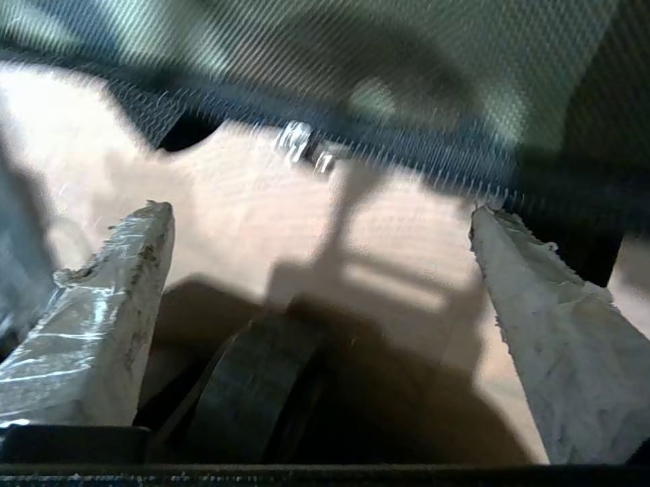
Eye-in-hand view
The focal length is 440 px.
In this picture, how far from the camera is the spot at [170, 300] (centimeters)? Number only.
45.1
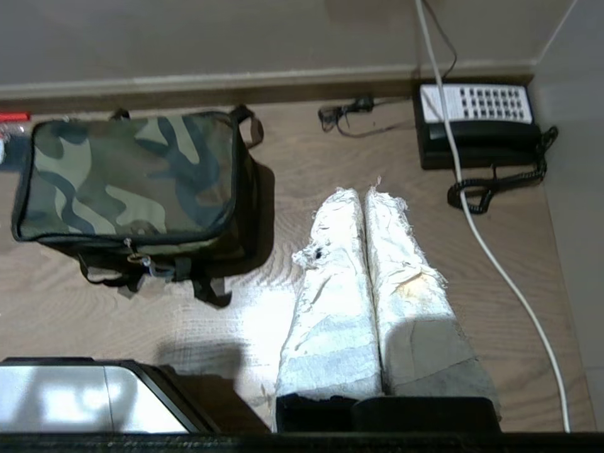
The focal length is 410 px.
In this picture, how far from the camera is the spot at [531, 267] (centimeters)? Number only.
66.4
